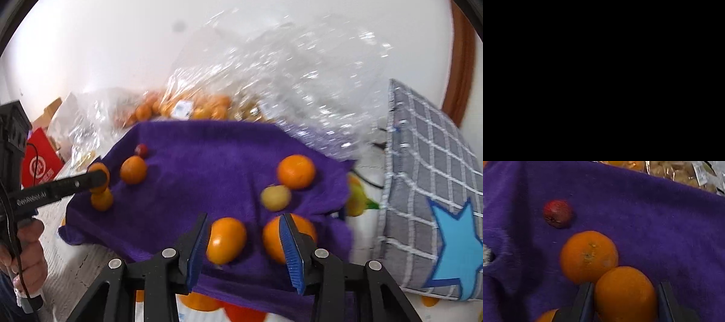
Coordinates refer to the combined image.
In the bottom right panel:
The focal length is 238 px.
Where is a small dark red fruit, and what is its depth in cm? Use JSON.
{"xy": [558, 213], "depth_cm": 18.7}
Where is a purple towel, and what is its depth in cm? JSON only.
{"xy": [660, 211], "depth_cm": 26.9}
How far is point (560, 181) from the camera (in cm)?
21.4
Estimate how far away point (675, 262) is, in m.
0.227
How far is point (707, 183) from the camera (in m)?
0.311
